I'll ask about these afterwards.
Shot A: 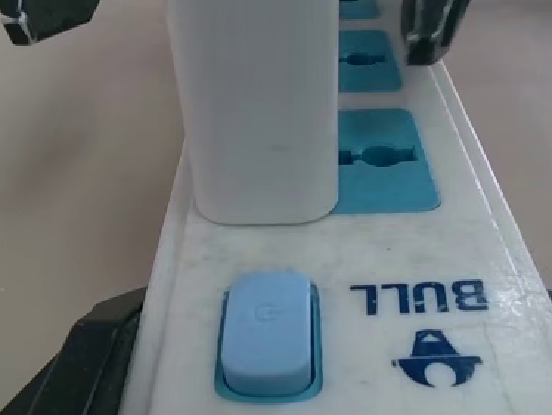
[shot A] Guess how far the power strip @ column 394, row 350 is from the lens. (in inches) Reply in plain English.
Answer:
2.7 inches or so.
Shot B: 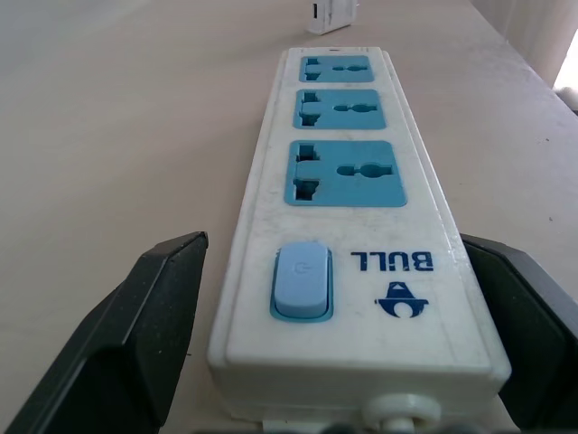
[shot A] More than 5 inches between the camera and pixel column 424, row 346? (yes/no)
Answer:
no
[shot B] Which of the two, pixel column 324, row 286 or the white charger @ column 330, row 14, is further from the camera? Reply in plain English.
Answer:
The white charger @ column 330, row 14 is more distant.
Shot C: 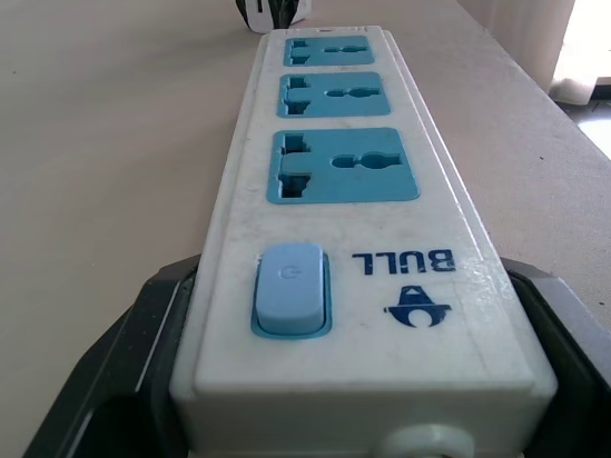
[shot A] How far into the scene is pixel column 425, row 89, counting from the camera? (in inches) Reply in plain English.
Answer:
Its depth is about 4.9 inches.
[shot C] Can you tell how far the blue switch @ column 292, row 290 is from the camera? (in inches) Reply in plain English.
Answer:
Depth: 2.7 inches.
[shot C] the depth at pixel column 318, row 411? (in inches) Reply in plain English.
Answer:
2.5 inches from the camera.
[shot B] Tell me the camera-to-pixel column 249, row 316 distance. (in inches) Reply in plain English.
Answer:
I'd say 2.8 inches.
